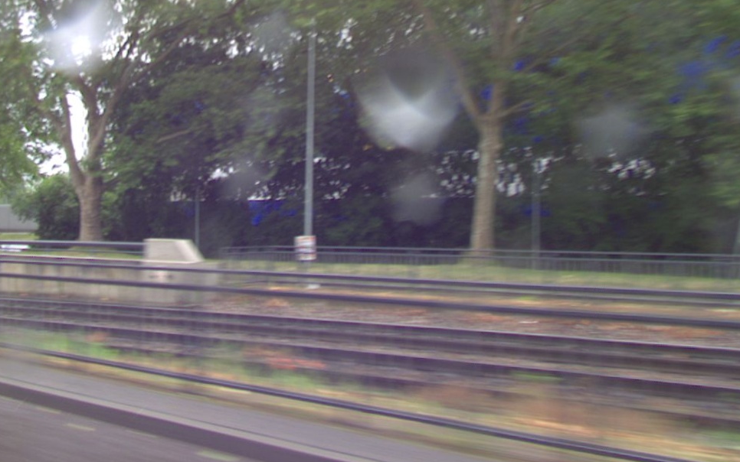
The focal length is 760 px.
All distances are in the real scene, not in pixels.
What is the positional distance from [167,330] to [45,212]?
140 ft

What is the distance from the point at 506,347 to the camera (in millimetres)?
10788

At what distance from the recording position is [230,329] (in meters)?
12.9

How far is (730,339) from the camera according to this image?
12.2m

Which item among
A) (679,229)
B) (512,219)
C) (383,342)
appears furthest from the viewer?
(512,219)

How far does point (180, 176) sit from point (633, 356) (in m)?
44.0

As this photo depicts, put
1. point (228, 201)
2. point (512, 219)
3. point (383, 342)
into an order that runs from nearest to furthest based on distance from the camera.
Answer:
point (383, 342) → point (512, 219) → point (228, 201)

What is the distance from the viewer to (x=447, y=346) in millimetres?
11182

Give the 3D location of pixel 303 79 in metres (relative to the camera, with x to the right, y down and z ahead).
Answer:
(-2.88, -6.35, 32.85)

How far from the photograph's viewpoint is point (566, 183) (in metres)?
34.9

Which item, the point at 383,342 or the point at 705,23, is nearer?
the point at 383,342

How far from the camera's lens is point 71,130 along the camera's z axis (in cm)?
3789

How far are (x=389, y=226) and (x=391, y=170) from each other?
311 centimetres

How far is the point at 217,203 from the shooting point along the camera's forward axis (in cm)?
5112

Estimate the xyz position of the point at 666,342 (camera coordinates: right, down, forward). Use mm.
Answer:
(4196, 1558, 12255)

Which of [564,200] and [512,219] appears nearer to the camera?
[564,200]

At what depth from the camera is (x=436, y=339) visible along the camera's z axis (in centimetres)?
1251

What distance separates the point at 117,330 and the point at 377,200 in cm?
2699

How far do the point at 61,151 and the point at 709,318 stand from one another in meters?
39.2

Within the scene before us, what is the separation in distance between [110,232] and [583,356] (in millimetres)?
44321

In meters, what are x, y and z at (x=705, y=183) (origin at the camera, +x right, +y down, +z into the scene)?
(12.83, -1.82, 33.18)

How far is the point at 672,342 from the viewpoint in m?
12.1

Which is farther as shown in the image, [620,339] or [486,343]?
[620,339]
